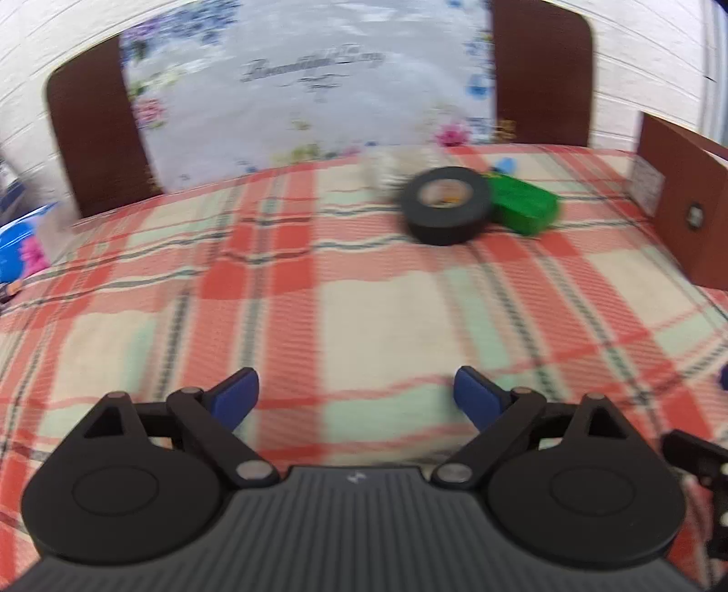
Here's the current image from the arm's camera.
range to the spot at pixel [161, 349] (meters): 0.167
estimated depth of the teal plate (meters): Teal plate not visible
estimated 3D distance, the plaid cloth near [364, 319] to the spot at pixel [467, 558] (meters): 0.140
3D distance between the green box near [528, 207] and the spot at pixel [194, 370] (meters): 0.243
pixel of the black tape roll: [446, 205]
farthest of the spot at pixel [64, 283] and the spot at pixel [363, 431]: spot at pixel [64, 283]
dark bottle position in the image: No dark bottle in view
